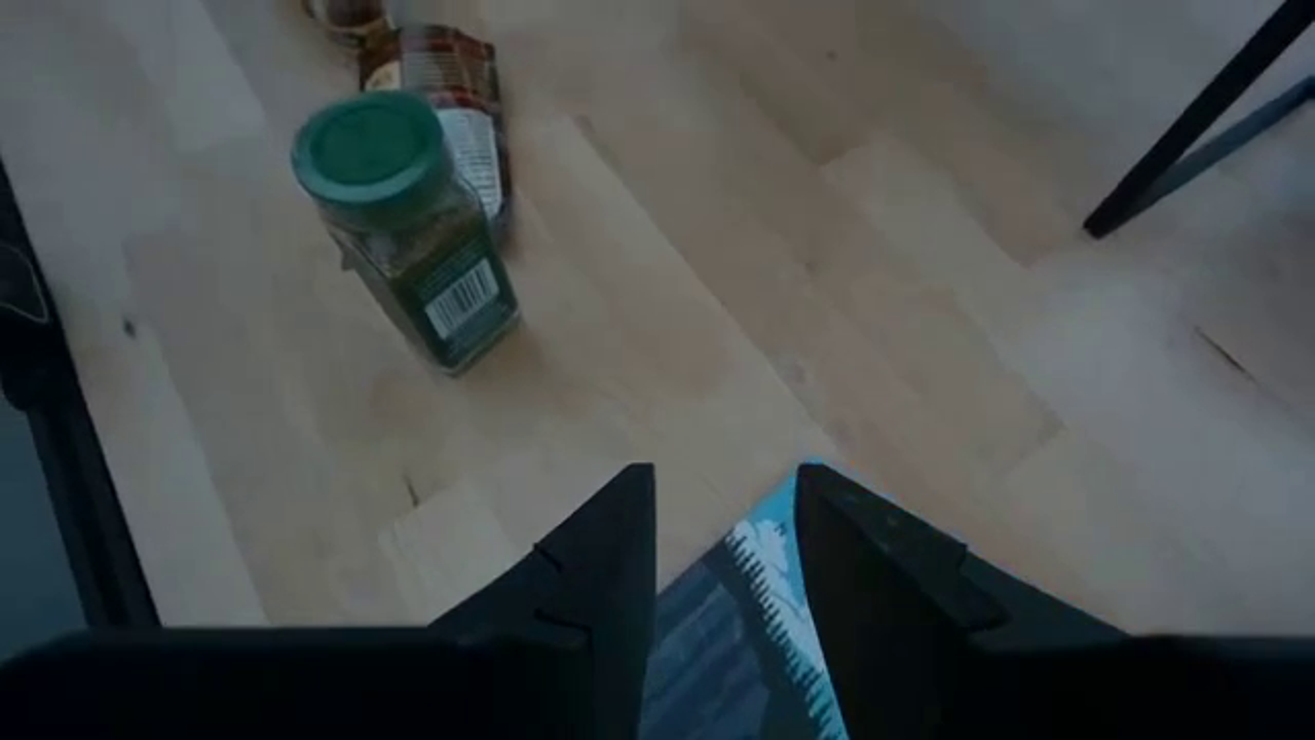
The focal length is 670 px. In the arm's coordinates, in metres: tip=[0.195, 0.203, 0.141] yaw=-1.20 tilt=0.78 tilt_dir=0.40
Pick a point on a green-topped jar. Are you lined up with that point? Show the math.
Green-topped jar: pixel (372, 161)
Going straight down, the gripper lands at: (700, 590)
Gap right in the image ≈ -0.098 m
Gap up in the image ≈ 0.111 m
Image right, in the arm's axes = (cos(yaw), sin(yaw)) = (cos(-1.20), sin(-1.20)) = (0.362, -0.932)
Image up, in the arm's axes = (-sin(yaw), cos(yaw)) = (0.932, 0.362)
Move = gap right × image right + gap up × image up = -0.098 × (0.362, -0.932) + 0.111 × (0.932, 0.362) = (0.068, 0.132) m
Goal = tip + move = (0.195, 0.203) + (0.068, 0.132) = (0.263, 0.335) m
Distance to move = √(0.068² + 0.132²) = 0.148 m
Lined up (within 0.02 m)? 0.148 ≥ 0.02, so no
